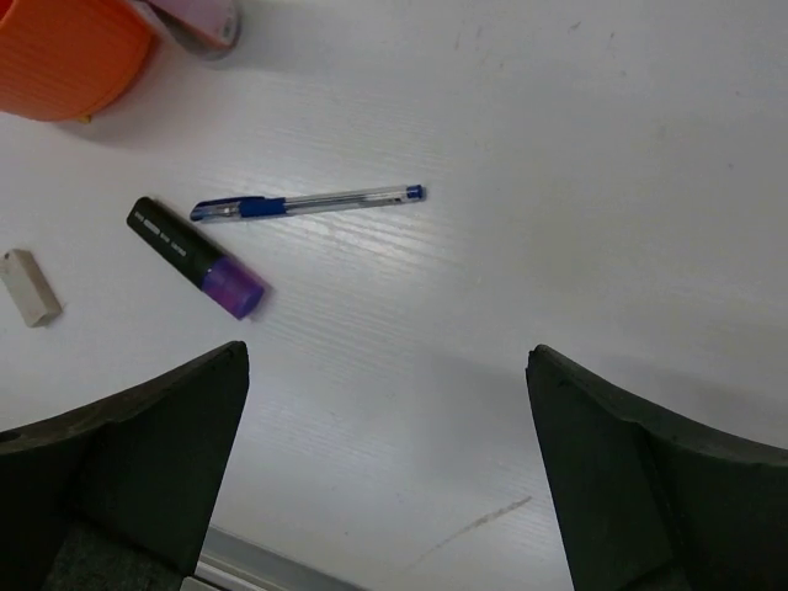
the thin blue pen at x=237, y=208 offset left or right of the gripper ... left: 0.098 m
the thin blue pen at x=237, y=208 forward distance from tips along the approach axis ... 0.148 m
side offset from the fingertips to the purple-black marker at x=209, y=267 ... left: 0.113 m
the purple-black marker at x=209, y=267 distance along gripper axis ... 0.117 m
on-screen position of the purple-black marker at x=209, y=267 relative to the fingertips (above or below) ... above
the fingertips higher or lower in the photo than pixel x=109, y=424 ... higher
